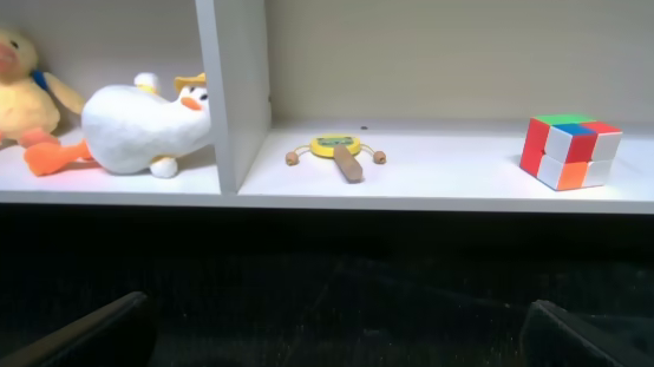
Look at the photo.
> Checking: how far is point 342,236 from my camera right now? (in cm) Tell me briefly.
41.0 centimeters.
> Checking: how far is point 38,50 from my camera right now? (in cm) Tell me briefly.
42.1 centimeters.
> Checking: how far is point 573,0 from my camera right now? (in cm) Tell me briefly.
39.5 centimeters.
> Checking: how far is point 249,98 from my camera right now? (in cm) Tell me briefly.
35.4 centimeters.
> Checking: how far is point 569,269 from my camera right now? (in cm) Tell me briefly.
35.8 centimeters.
